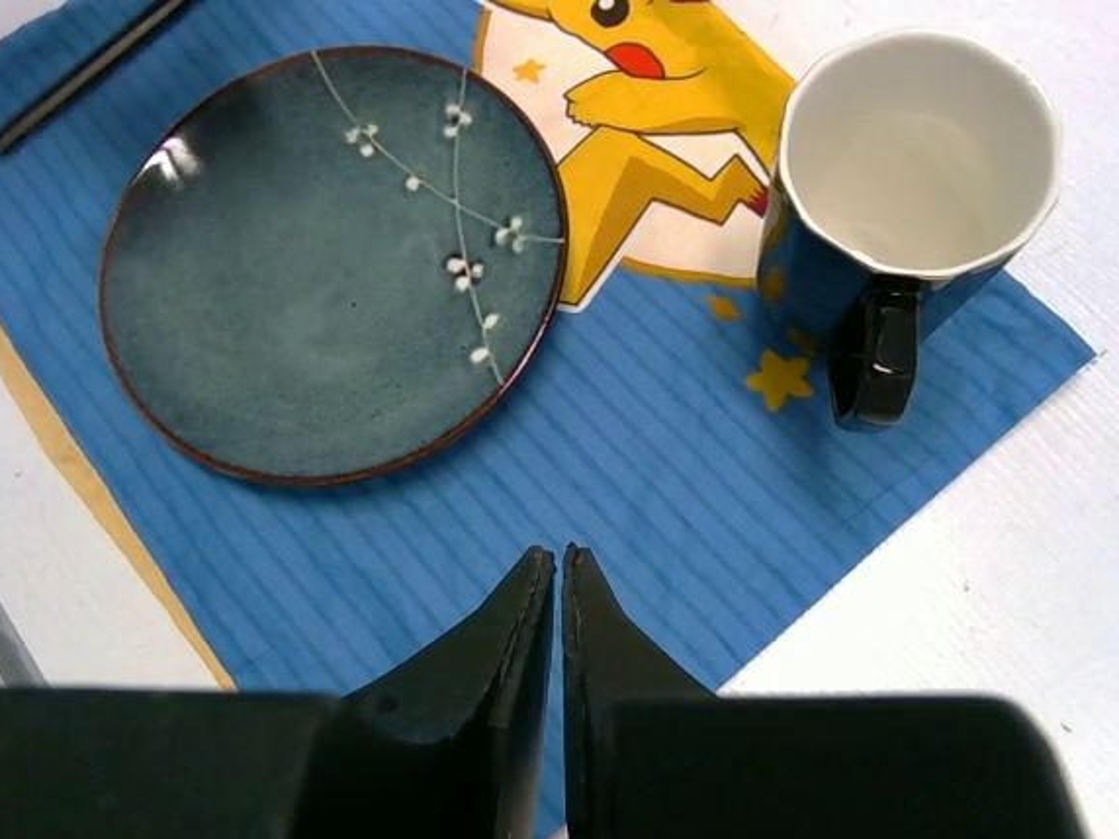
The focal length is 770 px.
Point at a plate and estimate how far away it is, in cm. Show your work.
Pixel: (331, 274)
Edges: (165, 435), (504, 96)
Span in the image = √((504 - 165)² + (435 - 96)²) = 479 px
True span ≈ 21.2 cm
Depth = focal length × true span / span in the image = 770 × 21.2 / 479 = 34.1 cm
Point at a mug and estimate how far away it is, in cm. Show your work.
Pixel: (918, 151)
Edges: (781, 139), (979, 282)
Span in the image = √((979 - 781)² + (282 - 139)²) = 244 px
True span ≈ 7.4 cm
Depth = focal length × true span / span in the image = 770 × 7.4 / 244 = 23.4 cm
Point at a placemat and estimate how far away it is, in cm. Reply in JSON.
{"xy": [666, 439], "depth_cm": 32.7}
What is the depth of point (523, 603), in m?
0.11
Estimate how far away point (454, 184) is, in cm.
35.4
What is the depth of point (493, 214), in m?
0.35
